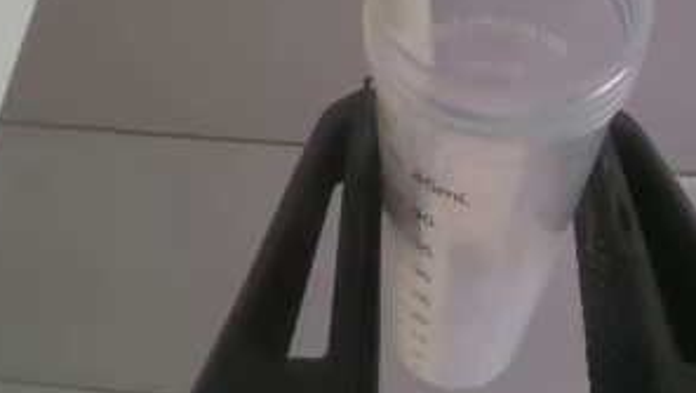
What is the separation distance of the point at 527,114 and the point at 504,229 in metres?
0.03

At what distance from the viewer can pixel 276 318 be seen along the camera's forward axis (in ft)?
0.28

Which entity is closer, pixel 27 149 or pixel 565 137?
pixel 565 137

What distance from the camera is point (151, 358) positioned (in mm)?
1111

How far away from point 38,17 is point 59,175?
246mm

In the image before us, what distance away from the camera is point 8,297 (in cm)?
115.8

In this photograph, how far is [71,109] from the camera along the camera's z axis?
1.26 m

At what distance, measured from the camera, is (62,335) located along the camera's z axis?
1131 mm

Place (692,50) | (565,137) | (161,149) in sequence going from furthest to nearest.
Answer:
(161,149), (692,50), (565,137)

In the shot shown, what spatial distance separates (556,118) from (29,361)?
1158mm

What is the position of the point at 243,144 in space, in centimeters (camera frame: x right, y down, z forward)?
(-16.2, -8.3, 122.5)

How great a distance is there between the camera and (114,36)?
1.21 meters

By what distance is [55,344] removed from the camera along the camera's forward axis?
1.13m

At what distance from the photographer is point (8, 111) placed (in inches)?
50.16

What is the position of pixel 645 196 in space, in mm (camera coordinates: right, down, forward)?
(39, 0, 98)

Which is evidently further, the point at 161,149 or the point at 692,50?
the point at 161,149

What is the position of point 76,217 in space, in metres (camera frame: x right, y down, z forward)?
(-0.409, 0.030, 1.197)

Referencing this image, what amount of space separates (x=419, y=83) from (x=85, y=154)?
4.001ft

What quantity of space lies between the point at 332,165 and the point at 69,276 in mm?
1132

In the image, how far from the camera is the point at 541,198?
0.11 metres

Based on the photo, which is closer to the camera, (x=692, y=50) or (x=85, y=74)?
(x=692, y=50)

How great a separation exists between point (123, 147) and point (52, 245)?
182 millimetres

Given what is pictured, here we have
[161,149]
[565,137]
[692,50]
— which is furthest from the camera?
[161,149]
